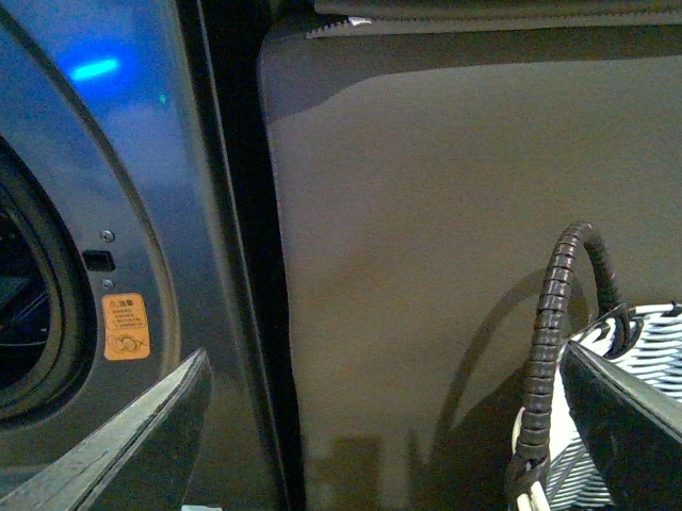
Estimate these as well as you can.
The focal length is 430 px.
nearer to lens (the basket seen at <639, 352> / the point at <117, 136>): point at <117, 136>
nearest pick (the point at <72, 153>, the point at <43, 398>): point at <72, 153>
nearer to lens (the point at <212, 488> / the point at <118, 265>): point at <118, 265>
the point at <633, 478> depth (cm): 8.0
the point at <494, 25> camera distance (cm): 21.2
